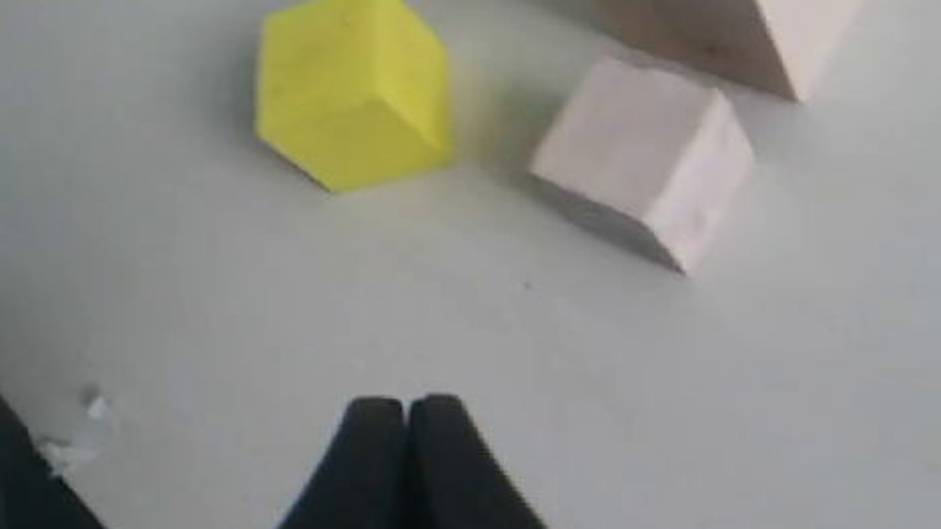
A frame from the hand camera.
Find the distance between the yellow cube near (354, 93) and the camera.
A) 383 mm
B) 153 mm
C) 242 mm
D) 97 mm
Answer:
A
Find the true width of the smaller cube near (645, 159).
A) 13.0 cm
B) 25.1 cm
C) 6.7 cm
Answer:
C
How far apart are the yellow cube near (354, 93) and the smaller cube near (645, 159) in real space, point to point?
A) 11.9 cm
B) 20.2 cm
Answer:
A
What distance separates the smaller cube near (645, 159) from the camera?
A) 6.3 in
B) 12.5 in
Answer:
B
